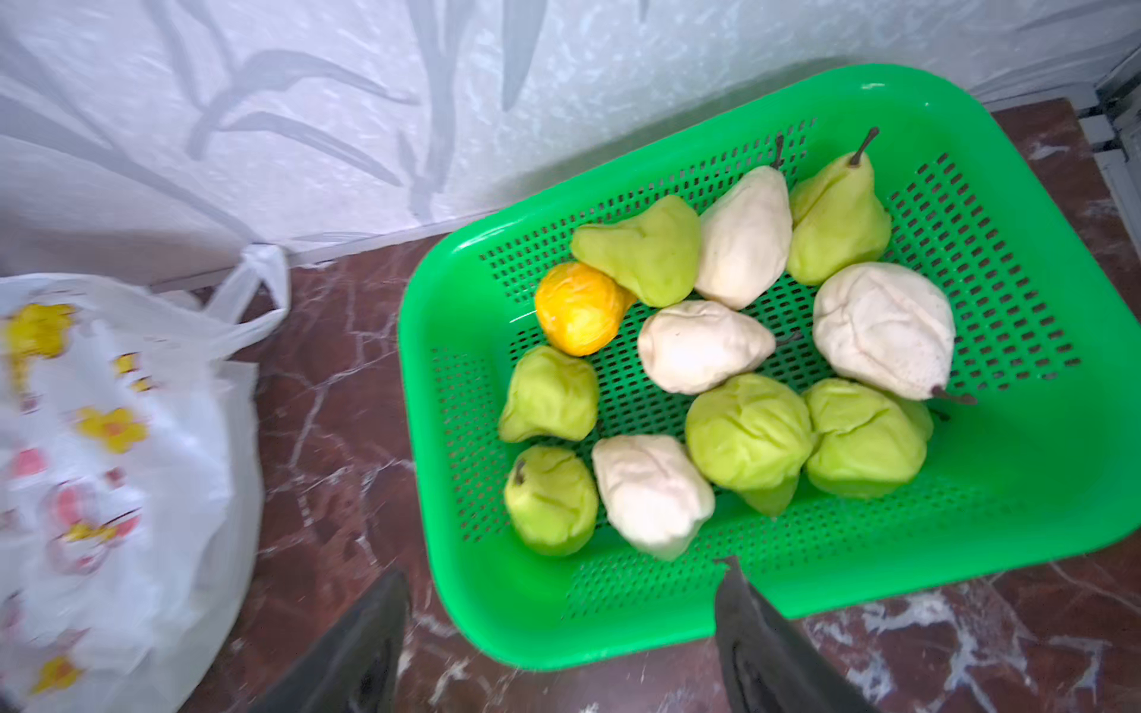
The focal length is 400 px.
Camera's view: is rightward or leftward the way to push the wrinkled orange-yellow fruit at column 584, row 303 so it ends up touching the green pear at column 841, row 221?
rightward
If this picture were projected onto a screen, which side would the white cartoon-print bag at column 128, row 422 be on for the audience in front: right or left?
left
Which is nearer the left edge of the frame, the wrinkled orange-yellow fruit at column 584, row 303 or the green pear?
the wrinkled orange-yellow fruit
Which half of the picture (left or right) would you mask so that the part of the white cartoon-print bag at column 128, row 422 disappears?
left
